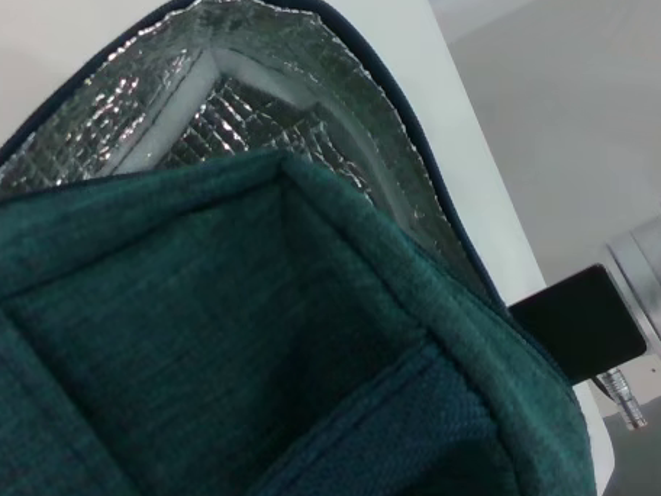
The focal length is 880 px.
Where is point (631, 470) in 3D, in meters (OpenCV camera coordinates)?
(0.304, 0.225, 0.915)

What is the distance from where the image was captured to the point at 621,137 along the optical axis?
4.880 ft

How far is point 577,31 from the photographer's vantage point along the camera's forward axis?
1.439 m

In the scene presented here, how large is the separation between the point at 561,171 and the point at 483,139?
753mm

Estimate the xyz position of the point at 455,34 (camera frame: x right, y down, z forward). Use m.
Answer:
(0.205, -0.351, 1.442)

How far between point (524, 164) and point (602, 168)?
0.425ft

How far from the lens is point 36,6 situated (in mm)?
374

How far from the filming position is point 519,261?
792mm

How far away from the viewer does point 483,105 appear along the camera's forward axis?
1.531 metres

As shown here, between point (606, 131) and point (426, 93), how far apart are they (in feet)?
2.739

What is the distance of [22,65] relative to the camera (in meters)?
0.355

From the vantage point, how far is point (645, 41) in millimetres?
1420

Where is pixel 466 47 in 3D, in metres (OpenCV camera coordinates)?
(0.231, -0.343, 1.503)

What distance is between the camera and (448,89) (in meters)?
0.800

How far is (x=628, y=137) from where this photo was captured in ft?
4.872
